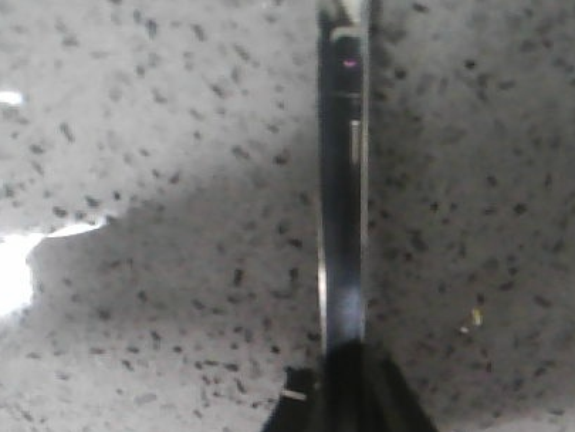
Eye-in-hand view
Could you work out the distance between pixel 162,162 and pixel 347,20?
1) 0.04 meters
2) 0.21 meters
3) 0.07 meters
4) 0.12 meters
1
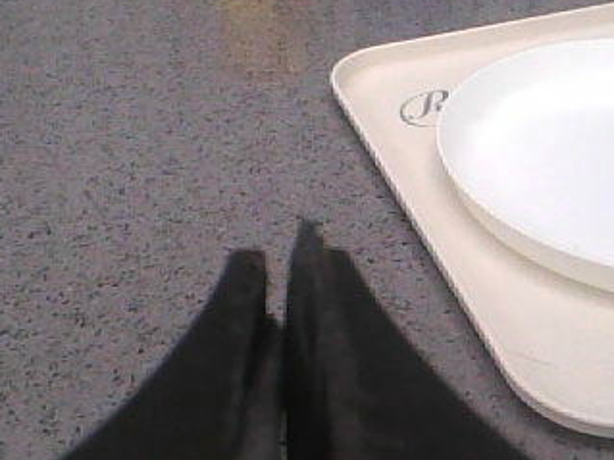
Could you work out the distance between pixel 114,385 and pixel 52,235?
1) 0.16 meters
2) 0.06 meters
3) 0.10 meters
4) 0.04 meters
3
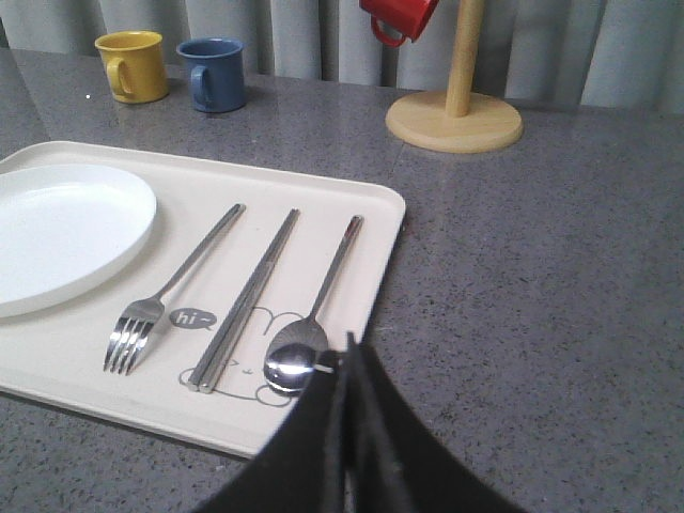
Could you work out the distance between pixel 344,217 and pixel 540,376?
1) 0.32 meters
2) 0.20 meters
2
